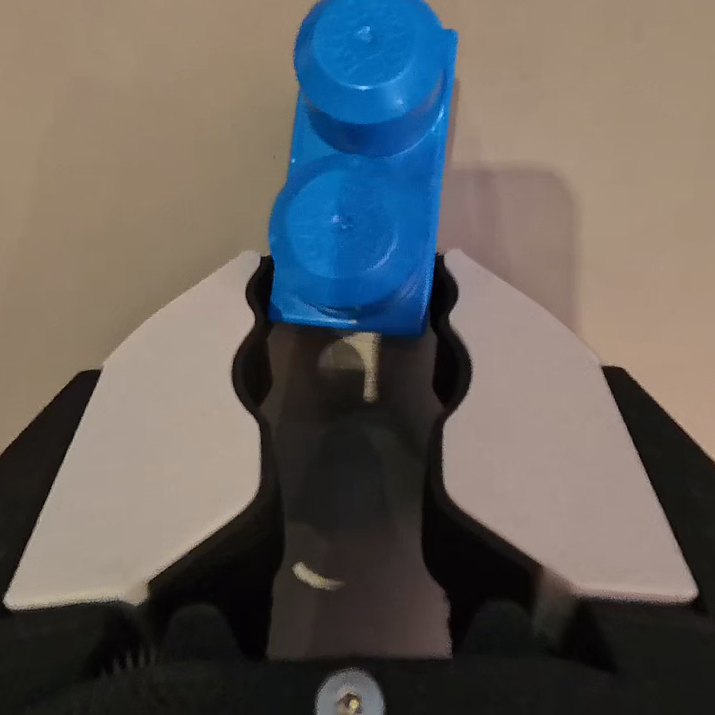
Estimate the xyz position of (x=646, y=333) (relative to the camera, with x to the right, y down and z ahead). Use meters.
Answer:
(0.072, -0.007, 0.147)

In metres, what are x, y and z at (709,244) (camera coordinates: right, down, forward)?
(0.088, -0.029, 0.146)

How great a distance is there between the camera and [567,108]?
149 mm

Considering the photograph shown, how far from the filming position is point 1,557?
69mm

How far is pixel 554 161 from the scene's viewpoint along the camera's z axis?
0.490 feet

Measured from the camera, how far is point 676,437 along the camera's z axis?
3.28 inches

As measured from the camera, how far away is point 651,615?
0.064 m

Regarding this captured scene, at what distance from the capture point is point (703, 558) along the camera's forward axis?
0.226 feet

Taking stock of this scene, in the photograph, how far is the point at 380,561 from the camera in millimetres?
151

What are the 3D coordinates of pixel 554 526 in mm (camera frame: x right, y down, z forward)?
(23, 19, 72)

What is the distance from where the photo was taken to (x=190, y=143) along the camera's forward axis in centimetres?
15.7

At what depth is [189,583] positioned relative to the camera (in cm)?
6.9
